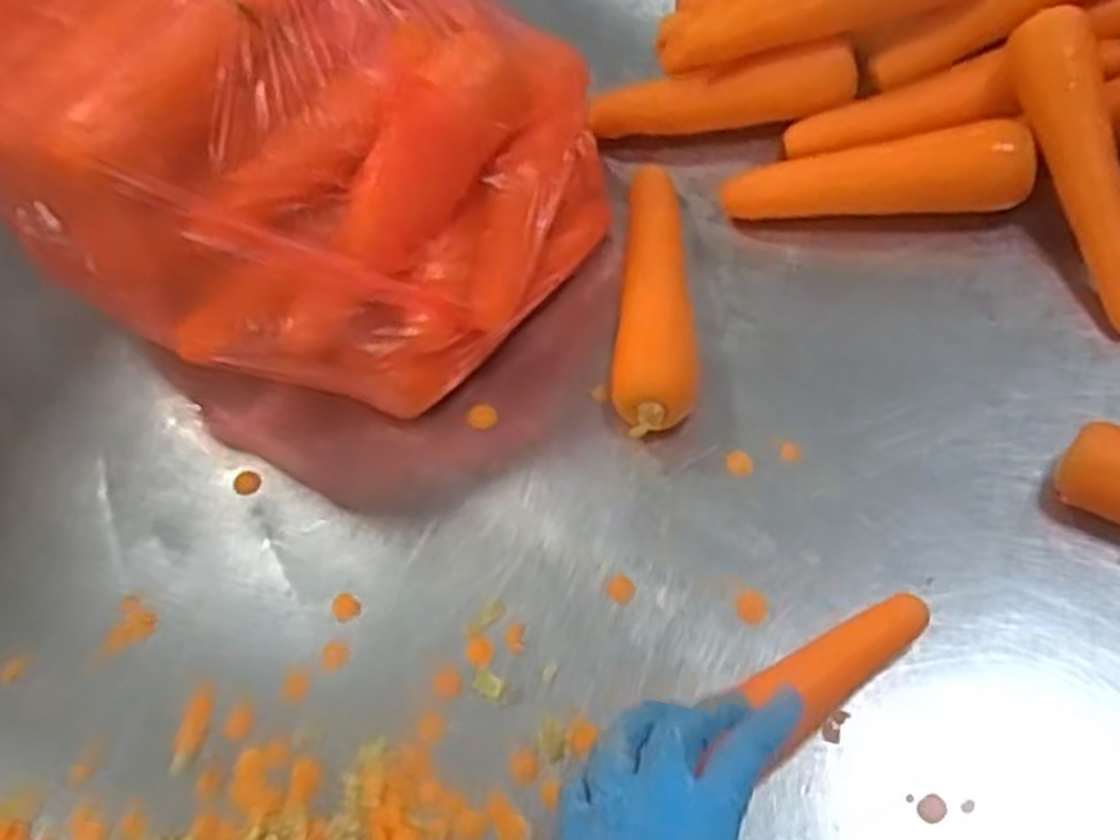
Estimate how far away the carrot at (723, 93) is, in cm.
61.7
